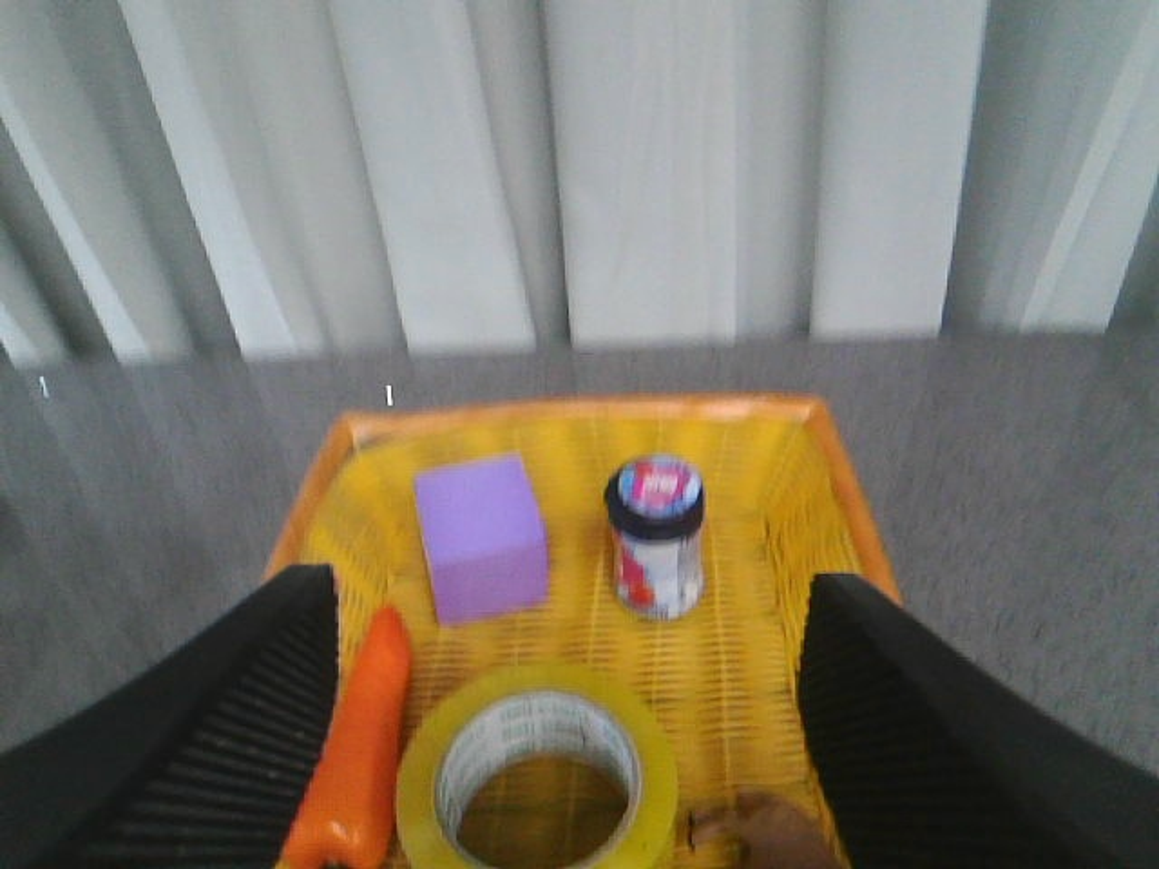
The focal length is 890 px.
After a pan to centre the carrot that goes twice as far as needed, on which side of centre does the carrot end up, left or right? Right
Relative to the carrot, is steering to the left a move toward or away from it? Toward
